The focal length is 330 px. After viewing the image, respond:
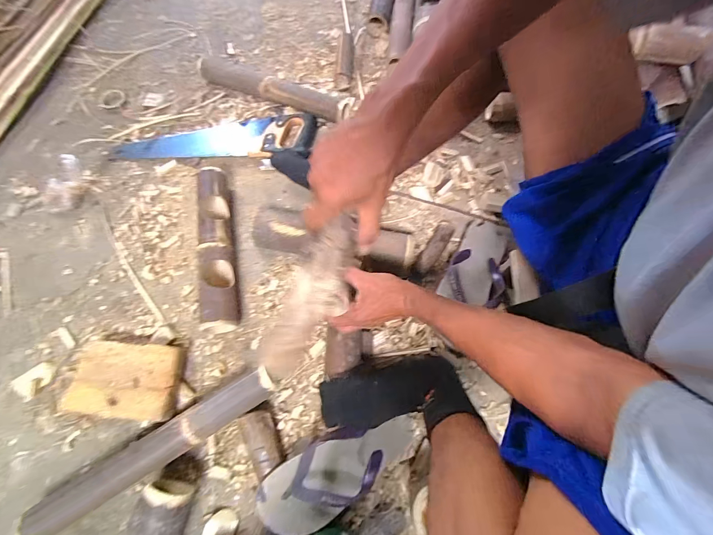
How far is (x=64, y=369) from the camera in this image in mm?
553

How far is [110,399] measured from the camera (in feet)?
1.647

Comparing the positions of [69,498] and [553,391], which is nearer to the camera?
[553,391]

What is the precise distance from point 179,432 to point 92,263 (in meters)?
0.376

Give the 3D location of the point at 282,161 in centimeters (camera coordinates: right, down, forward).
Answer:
(-14.7, -21.2, 65.5)

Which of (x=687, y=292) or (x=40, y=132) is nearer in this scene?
(x=687, y=292)

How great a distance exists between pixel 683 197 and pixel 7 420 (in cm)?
88.0

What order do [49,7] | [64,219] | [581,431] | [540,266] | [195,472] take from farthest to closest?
1. [49,7]
2. [64,219]
3. [195,472]
4. [540,266]
5. [581,431]

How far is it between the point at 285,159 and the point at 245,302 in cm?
29.1

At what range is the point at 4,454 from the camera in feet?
1.654

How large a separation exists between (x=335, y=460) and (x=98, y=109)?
2.977ft

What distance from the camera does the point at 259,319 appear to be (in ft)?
1.986

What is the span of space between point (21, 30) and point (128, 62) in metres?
0.228

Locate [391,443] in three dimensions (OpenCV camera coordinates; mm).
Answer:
(57, 287, 532)

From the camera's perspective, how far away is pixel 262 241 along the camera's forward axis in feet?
2.038

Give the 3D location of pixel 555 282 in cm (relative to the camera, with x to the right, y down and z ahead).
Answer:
(24.6, 1.8, 40.4)

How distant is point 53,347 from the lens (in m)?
0.566

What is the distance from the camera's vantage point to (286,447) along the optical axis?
1.739 feet

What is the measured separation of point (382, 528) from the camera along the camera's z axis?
49.7cm

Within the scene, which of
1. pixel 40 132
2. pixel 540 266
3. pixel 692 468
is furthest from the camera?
pixel 40 132

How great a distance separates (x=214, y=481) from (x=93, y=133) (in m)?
0.769

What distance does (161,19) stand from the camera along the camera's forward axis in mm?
855

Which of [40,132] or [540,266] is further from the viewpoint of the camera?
[40,132]
